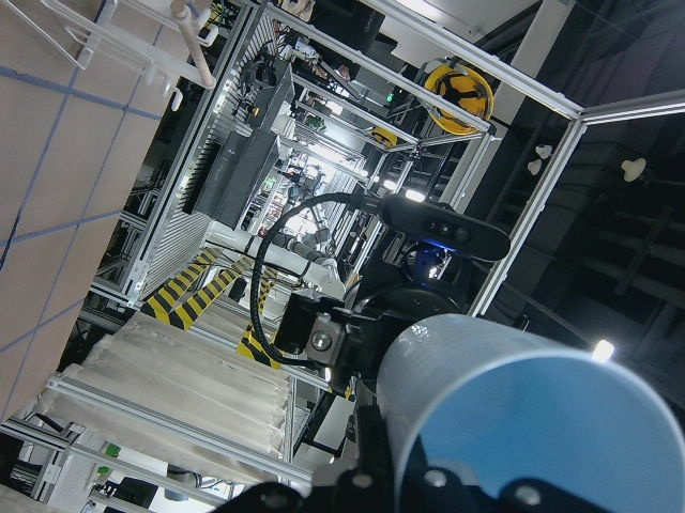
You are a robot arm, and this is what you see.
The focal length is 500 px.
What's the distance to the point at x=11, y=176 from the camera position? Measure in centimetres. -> 66.1
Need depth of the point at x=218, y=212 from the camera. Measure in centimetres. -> 197.4
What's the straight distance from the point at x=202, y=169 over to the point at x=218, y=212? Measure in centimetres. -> 17.6
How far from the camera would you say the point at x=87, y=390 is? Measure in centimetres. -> 129.3
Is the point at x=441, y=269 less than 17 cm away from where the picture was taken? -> No.
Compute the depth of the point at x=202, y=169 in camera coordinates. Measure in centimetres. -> 192.0
